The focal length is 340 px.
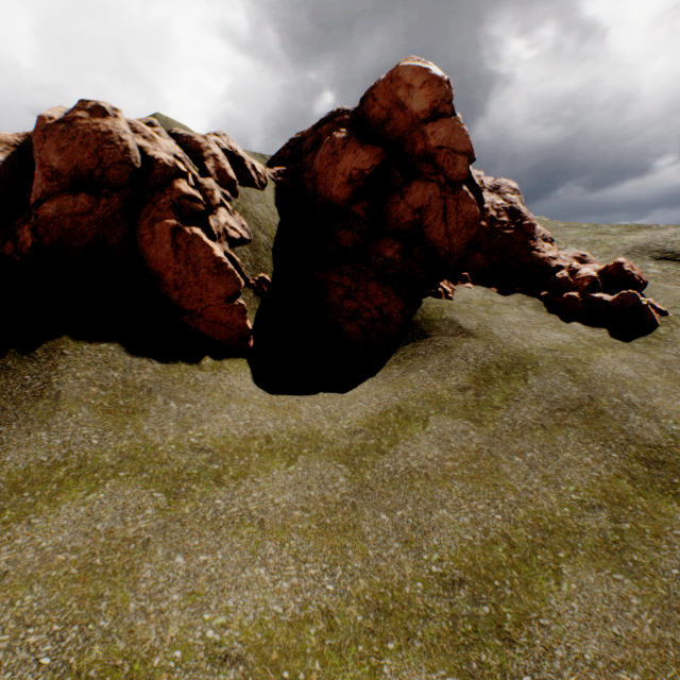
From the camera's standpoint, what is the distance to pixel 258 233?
11.6 m

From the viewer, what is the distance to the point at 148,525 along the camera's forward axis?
16.0 feet

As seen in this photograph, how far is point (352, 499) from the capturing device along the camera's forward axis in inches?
232

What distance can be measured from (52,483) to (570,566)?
26.3 feet

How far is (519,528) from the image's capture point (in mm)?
5570

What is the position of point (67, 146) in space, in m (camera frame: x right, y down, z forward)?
(-6.26, -4.46, 7.81)

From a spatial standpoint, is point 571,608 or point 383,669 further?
point 571,608

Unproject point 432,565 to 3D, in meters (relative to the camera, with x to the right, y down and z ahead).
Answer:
(1.39, 3.37, 5.08)

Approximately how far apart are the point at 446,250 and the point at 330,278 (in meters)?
5.08

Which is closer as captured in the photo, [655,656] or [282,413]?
[655,656]

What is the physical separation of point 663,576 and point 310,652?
523 centimetres

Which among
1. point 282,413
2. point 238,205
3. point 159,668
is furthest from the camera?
point 238,205

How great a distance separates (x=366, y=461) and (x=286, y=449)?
1574 millimetres

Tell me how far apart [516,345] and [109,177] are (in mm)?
11156

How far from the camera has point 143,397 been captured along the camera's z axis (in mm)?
6996

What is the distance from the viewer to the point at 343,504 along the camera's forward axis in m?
5.81

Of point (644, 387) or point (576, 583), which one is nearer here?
point (576, 583)

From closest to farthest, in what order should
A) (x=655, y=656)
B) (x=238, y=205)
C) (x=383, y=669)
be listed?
(x=383, y=669) → (x=655, y=656) → (x=238, y=205)

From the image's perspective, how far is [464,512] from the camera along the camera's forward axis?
5750 millimetres

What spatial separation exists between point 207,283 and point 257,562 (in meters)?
6.42

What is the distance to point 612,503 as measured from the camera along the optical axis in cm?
595

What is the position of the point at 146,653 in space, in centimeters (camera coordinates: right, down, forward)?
(-208, 336, 364)

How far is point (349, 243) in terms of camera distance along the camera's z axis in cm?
1323
